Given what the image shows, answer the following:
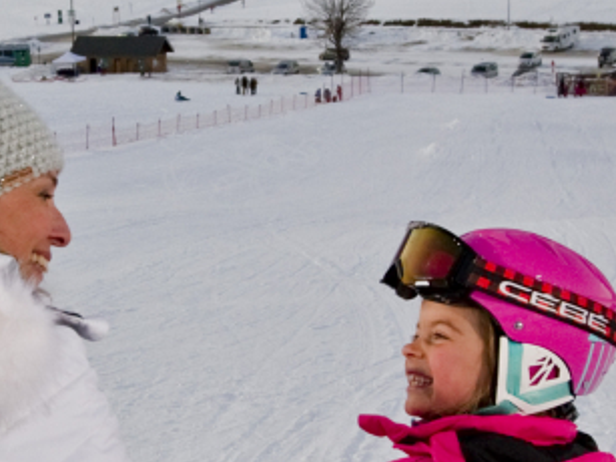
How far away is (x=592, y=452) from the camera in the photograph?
2.44 m

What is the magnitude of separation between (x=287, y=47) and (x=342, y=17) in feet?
32.0

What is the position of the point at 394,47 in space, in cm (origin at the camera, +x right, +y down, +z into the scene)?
(530, -1173, 7393)

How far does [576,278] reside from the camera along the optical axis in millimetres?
2585

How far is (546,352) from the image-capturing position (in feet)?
8.36

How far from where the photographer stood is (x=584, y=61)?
2559 inches

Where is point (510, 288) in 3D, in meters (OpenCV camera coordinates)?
(0.43, 0.12, 2.50)

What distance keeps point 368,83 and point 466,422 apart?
4906cm

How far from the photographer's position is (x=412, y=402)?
2.60 metres

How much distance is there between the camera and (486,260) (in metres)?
2.51

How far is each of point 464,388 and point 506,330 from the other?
0.55 ft

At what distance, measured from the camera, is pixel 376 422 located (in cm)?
254

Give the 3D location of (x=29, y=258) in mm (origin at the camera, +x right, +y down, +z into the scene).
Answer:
(-515, 50, 2053)

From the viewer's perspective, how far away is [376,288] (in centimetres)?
1044

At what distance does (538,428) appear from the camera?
2343mm
